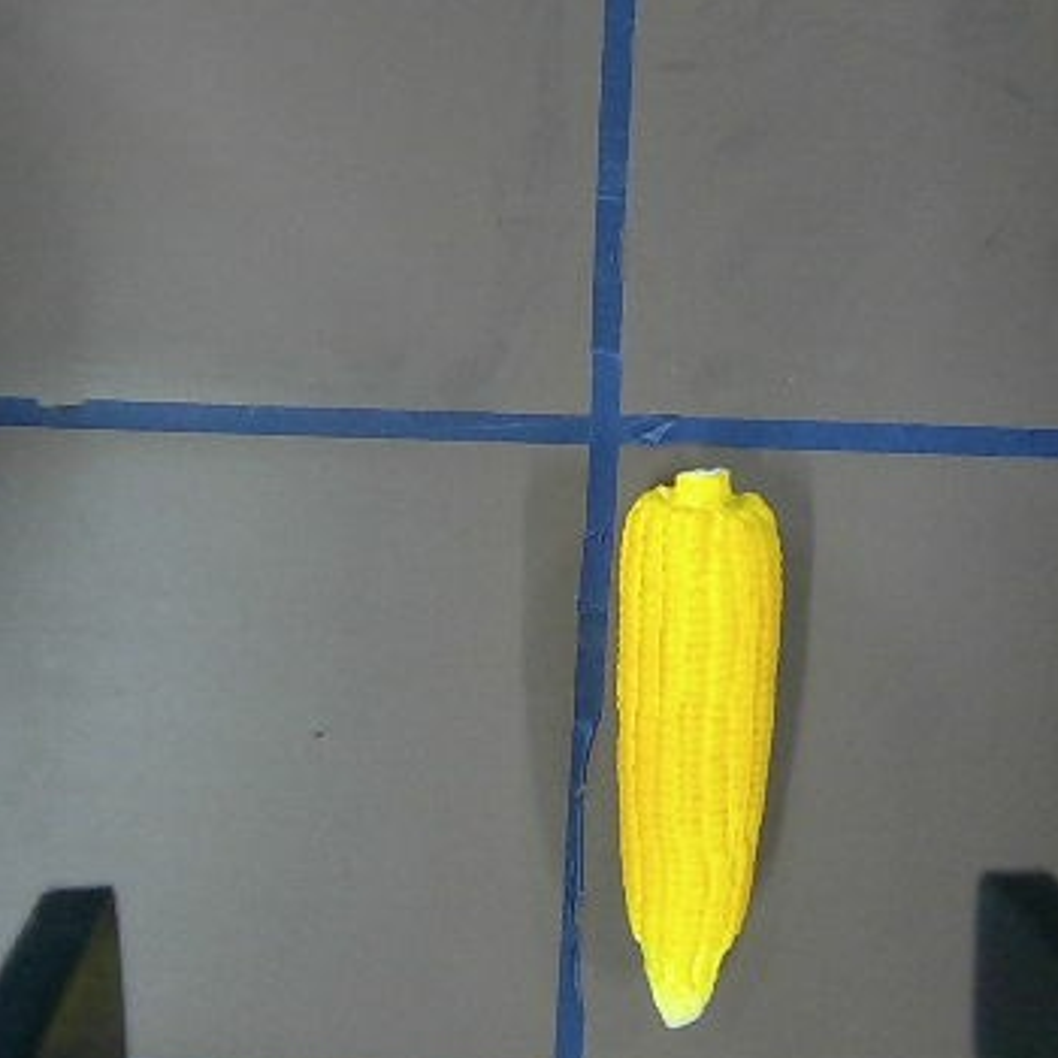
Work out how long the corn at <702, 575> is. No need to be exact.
0.18 meters

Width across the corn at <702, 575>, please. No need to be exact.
0.05 meters

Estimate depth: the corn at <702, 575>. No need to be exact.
0.43 meters

